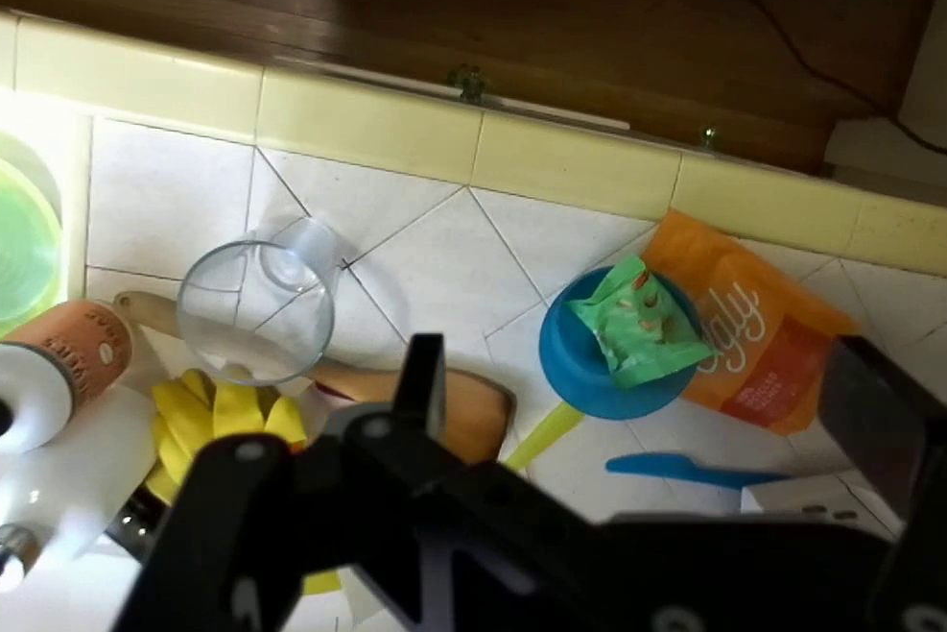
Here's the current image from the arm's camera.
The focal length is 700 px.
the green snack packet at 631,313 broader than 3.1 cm Yes
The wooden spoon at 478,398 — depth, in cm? 55.8 cm
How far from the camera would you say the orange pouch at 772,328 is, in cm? 54.5 cm
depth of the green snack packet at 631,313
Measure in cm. 50.6 cm
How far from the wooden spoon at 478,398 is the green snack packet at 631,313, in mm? 141 mm
